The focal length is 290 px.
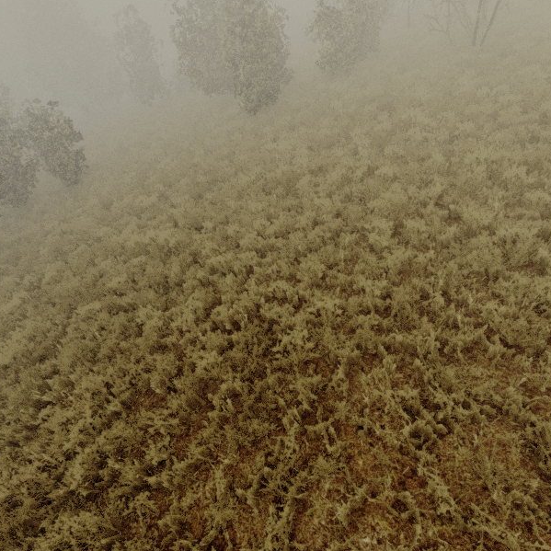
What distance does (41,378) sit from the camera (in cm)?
629

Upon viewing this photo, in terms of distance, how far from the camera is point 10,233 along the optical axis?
1287cm

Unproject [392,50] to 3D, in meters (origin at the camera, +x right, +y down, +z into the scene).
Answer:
(6.99, -13.54, 17.72)

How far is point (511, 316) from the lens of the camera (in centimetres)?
451

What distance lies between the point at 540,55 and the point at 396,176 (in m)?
8.06

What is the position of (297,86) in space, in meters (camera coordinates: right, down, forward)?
(1.27, -11.06, 17.11)

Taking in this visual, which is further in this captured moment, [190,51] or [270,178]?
[190,51]

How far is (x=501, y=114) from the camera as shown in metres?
8.84

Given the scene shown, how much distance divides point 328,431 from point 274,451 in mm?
811

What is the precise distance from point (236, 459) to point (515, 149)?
917 cm

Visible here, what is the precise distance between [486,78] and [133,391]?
14.2 metres

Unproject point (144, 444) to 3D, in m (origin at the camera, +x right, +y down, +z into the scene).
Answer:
(-2.15, 2.77, 4.80)

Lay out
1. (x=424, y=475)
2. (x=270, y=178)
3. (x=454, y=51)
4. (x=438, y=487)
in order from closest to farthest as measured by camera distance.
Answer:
(x=438, y=487)
(x=424, y=475)
(x=270, y=178)
(x=454, y=51)

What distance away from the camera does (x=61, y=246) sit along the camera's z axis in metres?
10.4

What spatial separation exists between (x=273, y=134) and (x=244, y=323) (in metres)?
10.1

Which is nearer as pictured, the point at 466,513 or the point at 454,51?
the point at 466,513

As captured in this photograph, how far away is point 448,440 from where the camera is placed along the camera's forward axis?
3.78 m

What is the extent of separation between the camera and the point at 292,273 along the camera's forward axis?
265 inches

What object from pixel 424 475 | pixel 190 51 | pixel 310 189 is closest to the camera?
pixel 424 475

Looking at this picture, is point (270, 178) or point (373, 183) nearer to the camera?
point (373, 183)

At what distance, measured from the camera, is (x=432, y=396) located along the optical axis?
13.3 ft

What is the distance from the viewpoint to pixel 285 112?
1442 centimetres

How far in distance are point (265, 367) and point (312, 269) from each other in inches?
86.0
